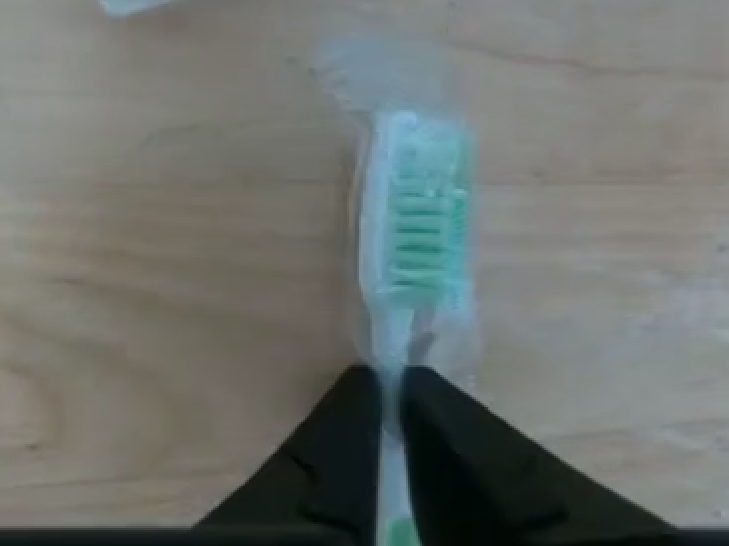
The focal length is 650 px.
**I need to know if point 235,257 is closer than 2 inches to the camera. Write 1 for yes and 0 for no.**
0

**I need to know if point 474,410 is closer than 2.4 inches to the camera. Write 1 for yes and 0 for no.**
0

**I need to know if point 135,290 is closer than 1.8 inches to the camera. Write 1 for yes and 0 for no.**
0

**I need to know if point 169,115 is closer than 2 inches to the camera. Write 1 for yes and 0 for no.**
0

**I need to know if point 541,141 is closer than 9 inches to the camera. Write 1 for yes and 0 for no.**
1

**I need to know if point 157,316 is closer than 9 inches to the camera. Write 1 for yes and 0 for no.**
1

